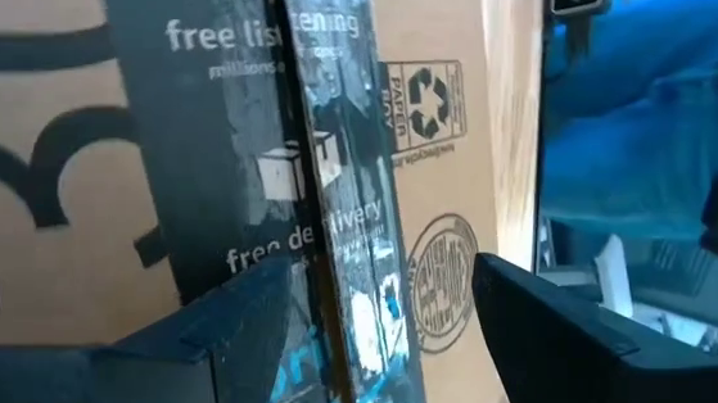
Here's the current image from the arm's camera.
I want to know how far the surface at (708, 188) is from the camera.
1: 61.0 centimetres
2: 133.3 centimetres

1

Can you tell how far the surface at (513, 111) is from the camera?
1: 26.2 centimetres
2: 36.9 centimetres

2

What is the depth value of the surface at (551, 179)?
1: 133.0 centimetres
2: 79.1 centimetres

2

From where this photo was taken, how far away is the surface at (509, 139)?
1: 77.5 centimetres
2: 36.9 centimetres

2

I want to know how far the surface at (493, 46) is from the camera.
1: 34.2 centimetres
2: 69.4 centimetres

1

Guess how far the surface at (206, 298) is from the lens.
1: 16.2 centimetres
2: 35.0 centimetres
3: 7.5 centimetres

3

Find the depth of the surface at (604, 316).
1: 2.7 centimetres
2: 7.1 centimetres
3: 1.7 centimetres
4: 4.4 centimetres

2

